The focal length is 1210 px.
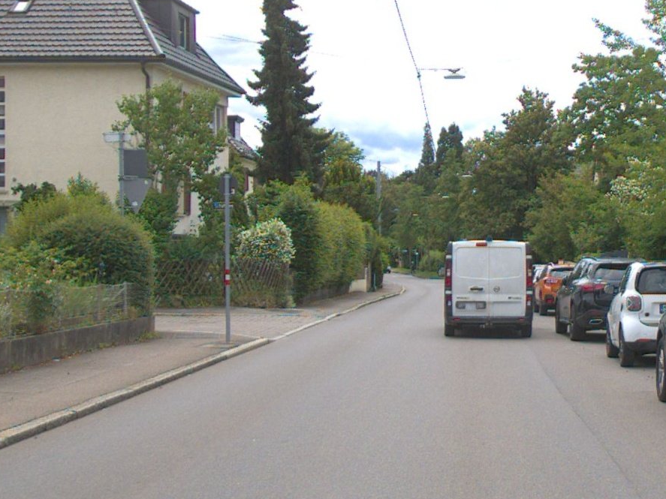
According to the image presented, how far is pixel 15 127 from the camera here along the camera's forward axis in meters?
40.6

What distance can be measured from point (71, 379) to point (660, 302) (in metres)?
8.21

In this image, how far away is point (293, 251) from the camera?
39.3m

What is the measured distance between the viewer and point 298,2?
58238 millimetres

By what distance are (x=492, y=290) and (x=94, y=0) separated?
918 inches

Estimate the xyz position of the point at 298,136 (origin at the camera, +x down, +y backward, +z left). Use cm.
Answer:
(-490, -5606, 153)

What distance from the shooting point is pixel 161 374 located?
16070mm

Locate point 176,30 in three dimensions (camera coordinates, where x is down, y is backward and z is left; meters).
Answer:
(-7.18, -42.86, 5.32)

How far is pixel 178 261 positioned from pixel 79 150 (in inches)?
257

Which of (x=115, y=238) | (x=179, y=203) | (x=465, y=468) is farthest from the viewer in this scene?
(x=179, y=203)

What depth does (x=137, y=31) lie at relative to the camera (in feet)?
133

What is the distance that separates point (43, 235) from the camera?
2343cm

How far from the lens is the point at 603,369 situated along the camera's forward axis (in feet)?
54.6

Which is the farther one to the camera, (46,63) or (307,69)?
(307,69)

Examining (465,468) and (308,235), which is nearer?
(465,468)

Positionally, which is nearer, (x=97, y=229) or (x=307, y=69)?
(x=97, y=229)

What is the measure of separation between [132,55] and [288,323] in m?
12.6

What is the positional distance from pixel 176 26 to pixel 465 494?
36.8 metres

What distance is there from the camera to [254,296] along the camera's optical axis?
36839 millimetres

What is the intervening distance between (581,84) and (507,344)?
4231cm

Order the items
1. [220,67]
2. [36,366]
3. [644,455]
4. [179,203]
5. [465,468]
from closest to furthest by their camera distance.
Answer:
[465,468]
[644,455]
[36,366]
[179,203]
[220,67]

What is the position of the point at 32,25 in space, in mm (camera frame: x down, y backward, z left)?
(-6999, -41537, 9746)

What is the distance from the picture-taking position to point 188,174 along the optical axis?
121 feet
